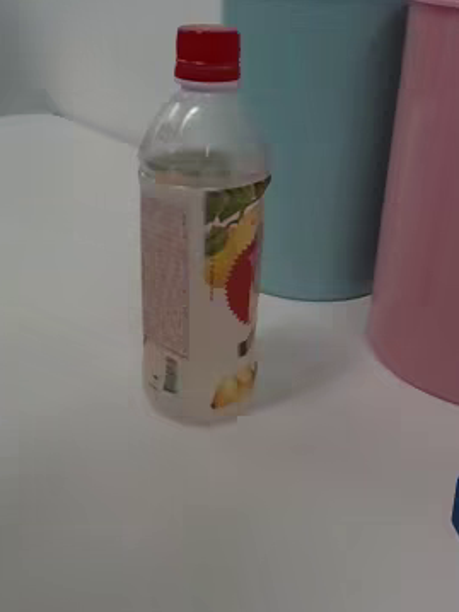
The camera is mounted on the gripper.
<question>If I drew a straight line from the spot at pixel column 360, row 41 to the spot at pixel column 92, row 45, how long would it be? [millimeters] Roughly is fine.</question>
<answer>Around 557 millimeters</answer>
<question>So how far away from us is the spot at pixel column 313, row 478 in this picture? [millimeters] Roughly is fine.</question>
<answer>Around 348 millimeters</answer>
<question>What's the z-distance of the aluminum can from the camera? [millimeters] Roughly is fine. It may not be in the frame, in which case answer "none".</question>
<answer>none</answer>
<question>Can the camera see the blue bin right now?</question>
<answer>Yep</answer>
